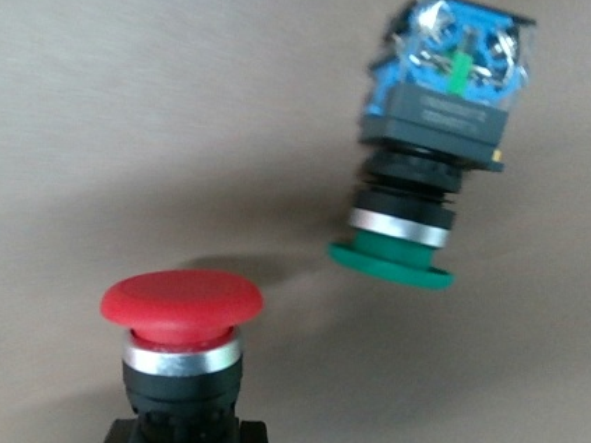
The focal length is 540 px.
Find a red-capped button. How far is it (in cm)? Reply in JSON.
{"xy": [182, 326], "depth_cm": 12.0}
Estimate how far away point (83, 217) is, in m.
0.179
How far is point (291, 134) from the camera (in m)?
0.177
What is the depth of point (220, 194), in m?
0.180
